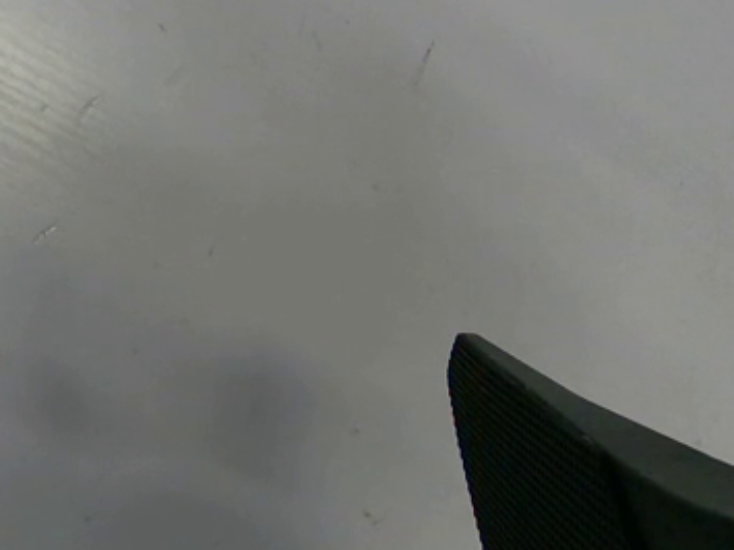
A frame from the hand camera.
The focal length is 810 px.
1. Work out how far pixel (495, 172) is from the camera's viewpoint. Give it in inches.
11.2 in
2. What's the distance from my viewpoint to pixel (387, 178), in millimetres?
266 mm
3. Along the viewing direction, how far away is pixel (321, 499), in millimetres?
267 mm
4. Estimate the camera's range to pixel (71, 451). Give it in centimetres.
23.0 cm
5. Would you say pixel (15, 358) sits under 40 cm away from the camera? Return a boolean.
True
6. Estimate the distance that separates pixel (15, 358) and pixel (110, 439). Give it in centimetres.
3.8 cm
